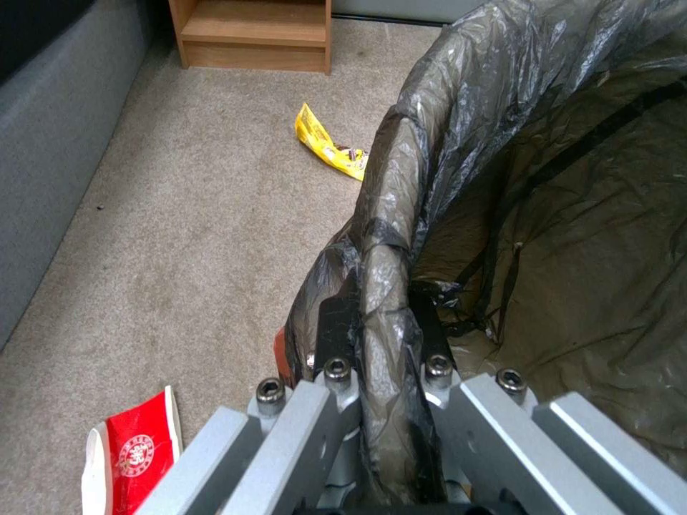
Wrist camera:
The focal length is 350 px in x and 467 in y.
**At what distance from the camera does the surface at x=84, y=134 appear?**
The estimated depth of the surface at x=84, y=134 from the camera is 60 centimeters.

**Of the surface at x=136, y=473 and the surface at x=324, y=37, which sits deeper in the scene?**
Of the surface at x=136, y=473 and the surface at x=324, y=37, the more distant from the viewpoint is the surface at x=324, y=37.

**What's the spatial distance between the surface at x=398, y=159 and the surface at x=21, y=480?**
A straight line from the surface at x=398, y=159 to the surface at x=21, y=480 would be 49 centimeters long.

**Estimate the camera's range to the surface at x=124, y=212.**
Measured from the camera, the surface at x=124, y=212 is 59 centimeters away.

